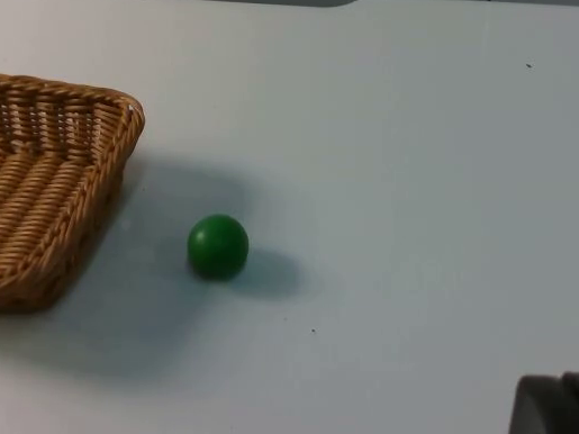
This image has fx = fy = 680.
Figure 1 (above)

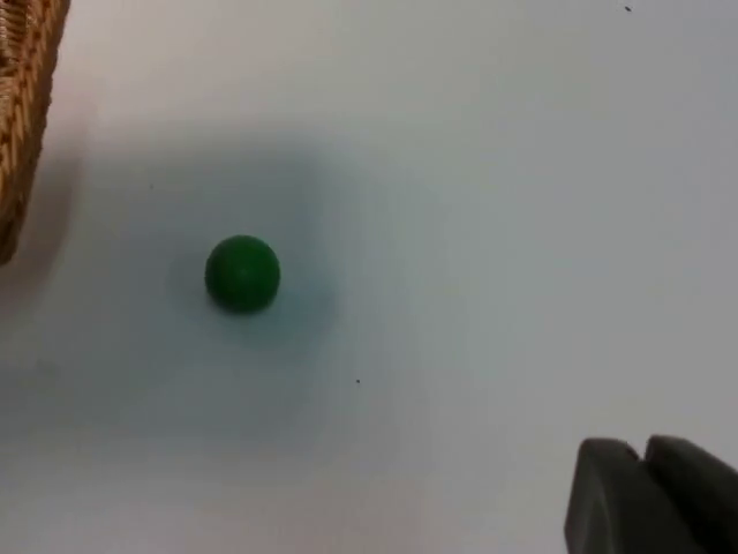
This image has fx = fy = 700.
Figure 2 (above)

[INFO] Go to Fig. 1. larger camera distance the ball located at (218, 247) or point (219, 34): Point (219, 34)
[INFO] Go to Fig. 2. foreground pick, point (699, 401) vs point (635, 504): Point (635, 504)
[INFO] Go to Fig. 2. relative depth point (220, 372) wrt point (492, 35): -13.2 cm
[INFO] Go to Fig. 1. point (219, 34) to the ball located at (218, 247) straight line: 32.9 cm
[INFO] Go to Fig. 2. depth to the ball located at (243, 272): 39.5 cm
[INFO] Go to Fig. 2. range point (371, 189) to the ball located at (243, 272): 11.9 cm
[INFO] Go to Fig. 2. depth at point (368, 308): 42.7 cm
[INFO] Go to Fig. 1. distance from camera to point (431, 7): 75.0 cm
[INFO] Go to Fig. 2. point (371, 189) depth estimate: 47.0 cm
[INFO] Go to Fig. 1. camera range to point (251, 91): 65.2 cm
